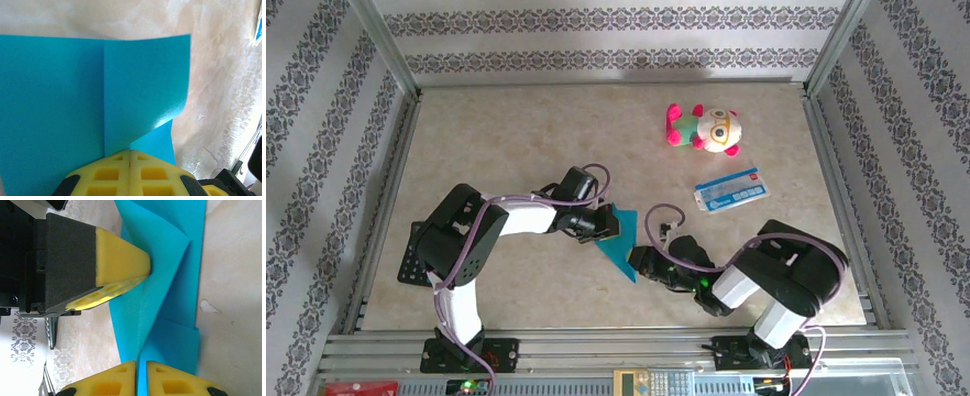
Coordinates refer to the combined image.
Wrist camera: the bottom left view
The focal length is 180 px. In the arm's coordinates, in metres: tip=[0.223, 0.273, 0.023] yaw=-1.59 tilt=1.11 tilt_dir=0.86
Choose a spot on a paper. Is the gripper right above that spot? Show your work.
Paper: at (173, 284)
Where the gripper would land: (166, 366)
Offset right in the picture: about 0.010 m
Offset up in the picture: about 0.046 m
Picture right, in the arm's axes = (cos(yaw), sin(yaw)) = (cos(-1.59), sin(-1.59)) = (-0.019, -1.000)
Picture up, in the arm's axes = (-sin(yaw), cos(yaw)) = (1.000, -0.019)
Move = offset right * picture right + offset up * picture up = 0.010 * (-0.019, -1.000) + 0.046 * (1.000, -0.019) = (0.046, -0.011) m
Goal = tip + move = (0.223, 0.273) + (0.046, -0.011) = (0.269, 0.262) m
Distance to move = sqrt(0.046^2 + (-0.011)^2) = 0.047 m
Lined up (within 0.02 m)? 0.047 >= 0.02, so no
